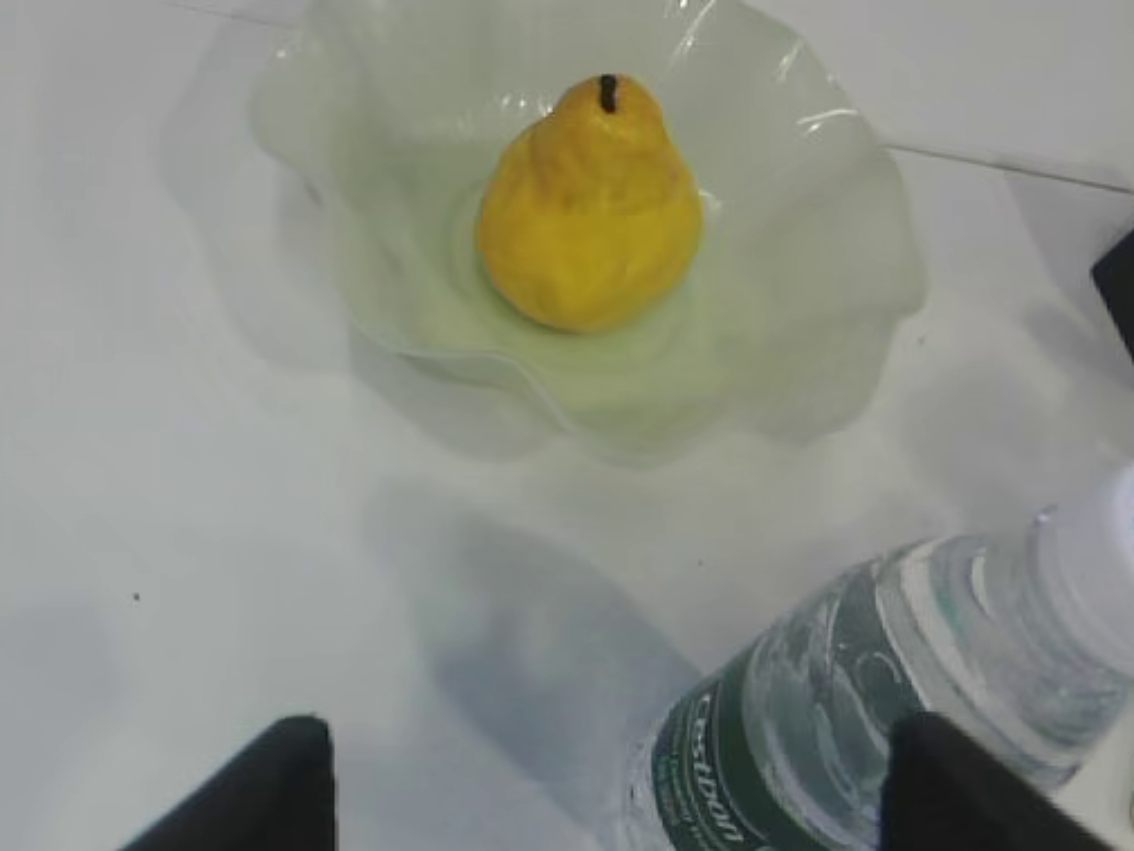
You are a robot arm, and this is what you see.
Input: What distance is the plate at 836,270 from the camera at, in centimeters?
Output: 39.6
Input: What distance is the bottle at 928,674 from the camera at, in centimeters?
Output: 19.7
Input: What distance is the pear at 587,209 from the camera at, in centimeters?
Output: 32.9
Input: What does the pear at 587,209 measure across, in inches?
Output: 2.8
